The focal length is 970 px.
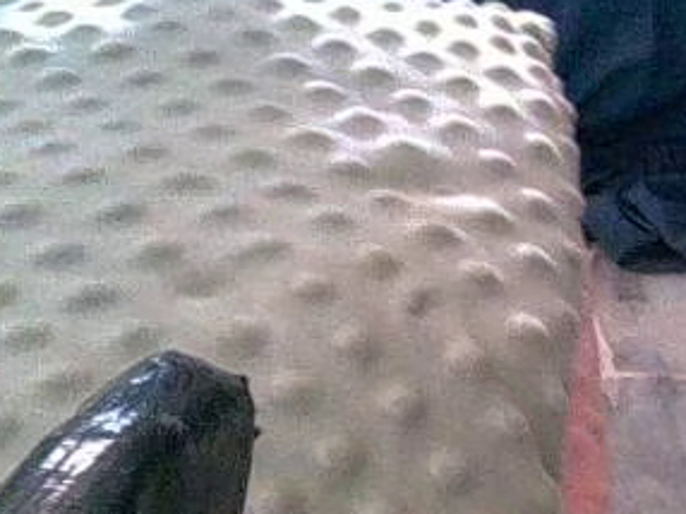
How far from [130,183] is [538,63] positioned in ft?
0.505

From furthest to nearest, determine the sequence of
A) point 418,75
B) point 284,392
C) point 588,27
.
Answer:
point 588,27 → point 418,75 → point 284,392

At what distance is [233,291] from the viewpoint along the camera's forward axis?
23.1cm

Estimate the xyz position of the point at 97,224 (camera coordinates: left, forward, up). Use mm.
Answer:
(59, 254, 7)

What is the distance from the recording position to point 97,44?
350mm

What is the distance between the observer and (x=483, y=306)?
231 mm

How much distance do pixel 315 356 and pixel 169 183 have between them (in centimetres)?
7.2

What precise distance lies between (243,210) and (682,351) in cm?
57.9

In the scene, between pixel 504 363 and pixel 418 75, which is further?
pixel 418 75

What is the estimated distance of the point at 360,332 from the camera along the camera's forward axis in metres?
0.222

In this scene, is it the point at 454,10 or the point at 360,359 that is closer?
the point at 360,359

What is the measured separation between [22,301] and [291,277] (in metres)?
0.062

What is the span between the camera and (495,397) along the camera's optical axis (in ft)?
0.710

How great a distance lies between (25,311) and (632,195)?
0.687m

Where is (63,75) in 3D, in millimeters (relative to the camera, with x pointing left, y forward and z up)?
(86, 332, 56)

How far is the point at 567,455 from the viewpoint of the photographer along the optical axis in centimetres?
24.3

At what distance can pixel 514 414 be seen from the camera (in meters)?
0.217

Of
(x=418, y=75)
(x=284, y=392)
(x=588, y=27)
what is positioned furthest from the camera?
(x=588, y=27)

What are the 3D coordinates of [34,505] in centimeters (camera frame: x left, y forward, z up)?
(2.1, 7.2, -1.8)

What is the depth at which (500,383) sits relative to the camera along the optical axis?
0.219 meters

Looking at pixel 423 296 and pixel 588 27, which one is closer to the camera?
pixel 423 296

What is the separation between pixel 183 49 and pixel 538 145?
0.404ft

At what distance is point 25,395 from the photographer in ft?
0.736
